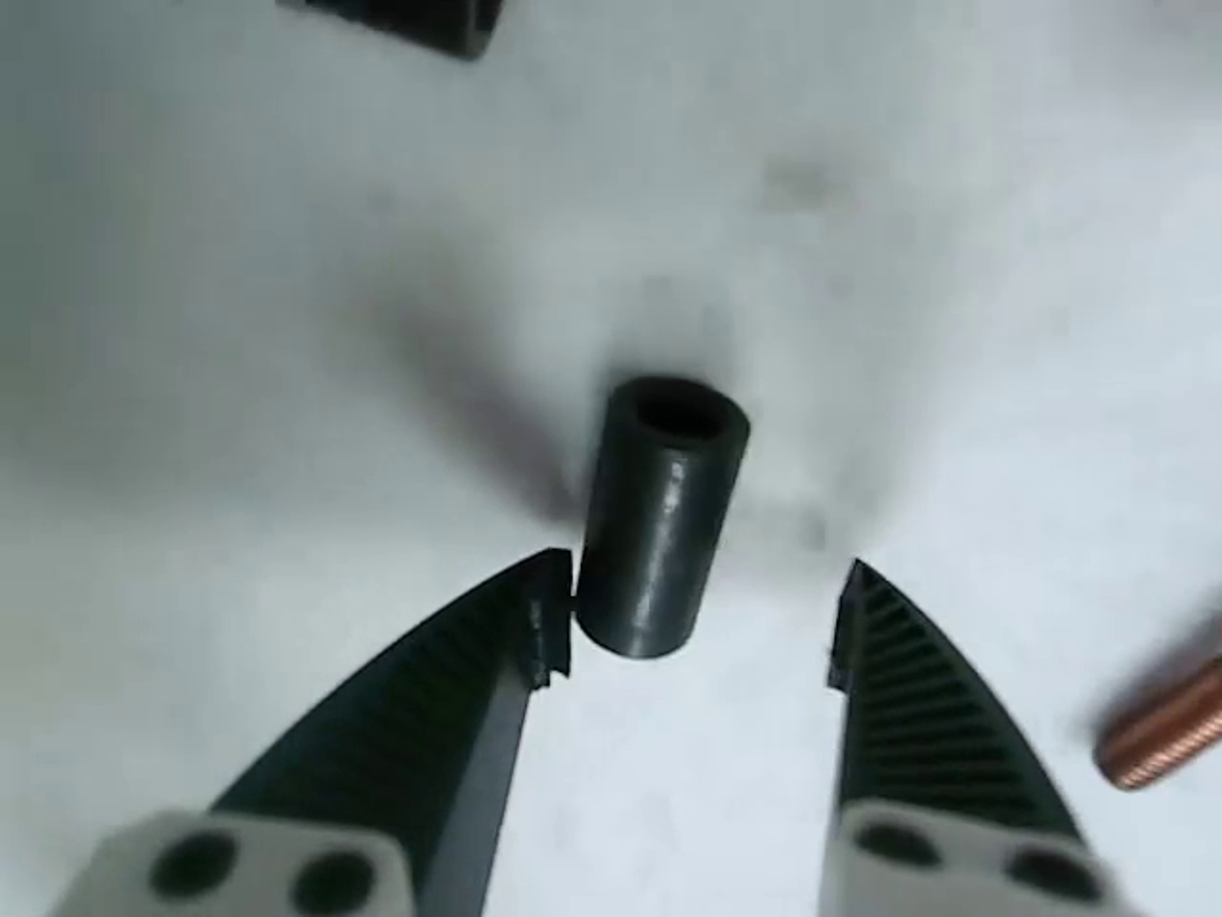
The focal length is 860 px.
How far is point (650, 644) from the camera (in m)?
0.14
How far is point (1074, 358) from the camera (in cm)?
12.6
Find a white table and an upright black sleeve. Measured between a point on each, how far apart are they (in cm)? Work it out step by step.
White table: pixel (228, 289), depth ≈ 12.9 cm
Upright black sleeve: pixel (659, 516), depth ≈ 13.0 cm
Offset in the image plane ≈ 7.3 cm
Depth offset = 13.0 − 12.9 = 0.1 cm
Distance = √(offset in the image plane² + depth offset²) = √(7.3² + 0.1²) = 7.3 cm
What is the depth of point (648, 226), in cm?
12.0
